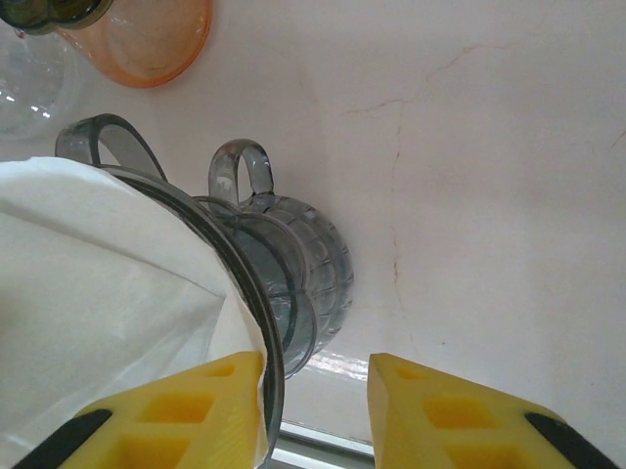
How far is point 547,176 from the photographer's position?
0.231 meters

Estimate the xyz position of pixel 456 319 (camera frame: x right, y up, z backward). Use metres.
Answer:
(0.093, -0.054, -0.244)

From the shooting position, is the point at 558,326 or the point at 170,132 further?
the point at 170,132

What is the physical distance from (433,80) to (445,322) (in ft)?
0.510

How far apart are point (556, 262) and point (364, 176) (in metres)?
0.128

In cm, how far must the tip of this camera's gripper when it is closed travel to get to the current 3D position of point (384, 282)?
16.6

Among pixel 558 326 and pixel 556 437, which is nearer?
pixel 556 437

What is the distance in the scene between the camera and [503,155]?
0.775 ft

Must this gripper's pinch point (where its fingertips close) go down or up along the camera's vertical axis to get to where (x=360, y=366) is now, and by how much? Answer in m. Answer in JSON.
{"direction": "down", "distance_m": 0.056}

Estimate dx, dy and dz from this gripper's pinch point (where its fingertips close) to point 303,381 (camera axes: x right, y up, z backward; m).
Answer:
(-0.007, -0.069, -0.174)

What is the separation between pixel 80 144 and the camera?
11.5 cm

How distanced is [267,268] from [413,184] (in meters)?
0.125

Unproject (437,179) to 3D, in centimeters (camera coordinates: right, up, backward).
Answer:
(8.1, 3.5, -24.5)

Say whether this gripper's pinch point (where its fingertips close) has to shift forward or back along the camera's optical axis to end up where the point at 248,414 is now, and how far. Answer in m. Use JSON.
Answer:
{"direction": "back", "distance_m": 0.018}

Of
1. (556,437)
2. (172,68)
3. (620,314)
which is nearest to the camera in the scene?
(556,437)

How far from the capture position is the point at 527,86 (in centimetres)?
23.2

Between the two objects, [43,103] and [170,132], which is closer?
[170,132]

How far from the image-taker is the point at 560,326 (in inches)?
9.11

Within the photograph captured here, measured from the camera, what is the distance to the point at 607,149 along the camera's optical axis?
224 millimetres

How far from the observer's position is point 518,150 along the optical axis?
0.769 ft

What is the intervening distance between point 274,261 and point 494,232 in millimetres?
148

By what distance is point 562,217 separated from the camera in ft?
0.754

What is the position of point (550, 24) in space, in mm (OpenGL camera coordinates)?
(144, 126, -229)

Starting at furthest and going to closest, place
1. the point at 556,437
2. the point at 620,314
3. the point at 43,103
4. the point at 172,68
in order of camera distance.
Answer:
the point at 43,103
the point at 172,68
the point at 620,314
the point at 556,437

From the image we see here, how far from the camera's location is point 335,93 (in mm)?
258

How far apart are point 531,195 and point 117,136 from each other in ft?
0.741

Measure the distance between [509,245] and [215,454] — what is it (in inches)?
8.99
